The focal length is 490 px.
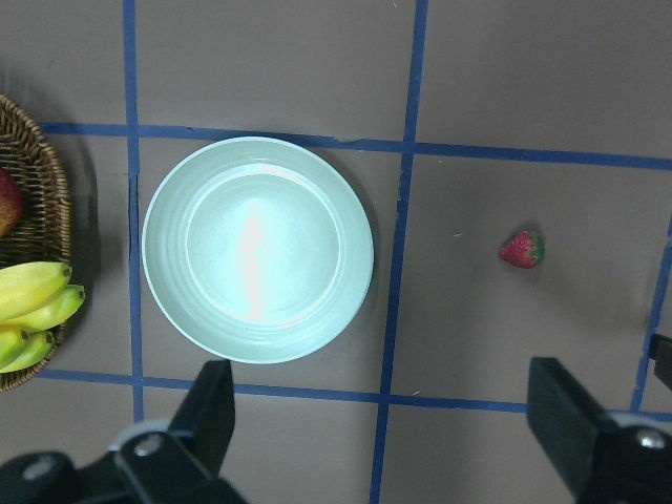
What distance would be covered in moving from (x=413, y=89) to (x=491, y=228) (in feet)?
0.454

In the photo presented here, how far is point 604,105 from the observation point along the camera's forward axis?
41.1cm

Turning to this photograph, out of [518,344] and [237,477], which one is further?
[237,477]

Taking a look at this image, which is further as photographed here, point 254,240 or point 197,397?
point 254,240

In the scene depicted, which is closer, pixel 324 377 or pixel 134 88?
pixel 134 88

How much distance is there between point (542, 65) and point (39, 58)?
423mm

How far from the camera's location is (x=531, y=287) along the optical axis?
1.462ft

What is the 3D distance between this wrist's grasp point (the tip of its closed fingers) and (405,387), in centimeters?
32.8

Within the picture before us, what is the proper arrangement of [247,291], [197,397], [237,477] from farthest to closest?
[237,477]
[247,291]
[197,397]

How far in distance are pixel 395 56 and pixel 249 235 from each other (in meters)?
0.197

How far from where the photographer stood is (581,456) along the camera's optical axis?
112mm

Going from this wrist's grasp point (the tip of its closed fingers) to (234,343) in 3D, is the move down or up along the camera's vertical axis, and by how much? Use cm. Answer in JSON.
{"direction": "down", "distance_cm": 4.6}

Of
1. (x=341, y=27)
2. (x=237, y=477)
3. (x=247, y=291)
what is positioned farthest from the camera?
(x=237, y=477)

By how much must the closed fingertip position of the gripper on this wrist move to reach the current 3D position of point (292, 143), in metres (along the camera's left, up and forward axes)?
(0.054, 0.126, 0.241)

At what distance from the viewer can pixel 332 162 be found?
42.7 centimetres

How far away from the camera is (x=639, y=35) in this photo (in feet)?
1.310

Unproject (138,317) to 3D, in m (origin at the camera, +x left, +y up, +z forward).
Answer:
(0.194, -0.063, 0.462)

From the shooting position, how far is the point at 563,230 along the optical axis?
43.4cm

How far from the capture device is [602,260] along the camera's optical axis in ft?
1.439

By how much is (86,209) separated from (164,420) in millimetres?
216

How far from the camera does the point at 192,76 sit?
415 mm

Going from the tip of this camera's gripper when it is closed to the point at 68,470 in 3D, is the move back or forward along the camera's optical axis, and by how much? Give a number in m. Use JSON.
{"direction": "back", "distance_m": 0.064}

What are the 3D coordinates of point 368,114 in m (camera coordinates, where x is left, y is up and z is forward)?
(-0.020, 0.115, 0.418)

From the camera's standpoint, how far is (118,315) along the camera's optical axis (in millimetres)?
462

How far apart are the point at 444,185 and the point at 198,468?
0.371 meters

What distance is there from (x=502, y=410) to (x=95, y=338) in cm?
39.6

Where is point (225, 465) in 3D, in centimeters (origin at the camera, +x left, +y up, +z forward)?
(12.0, -21.6, 49.3)
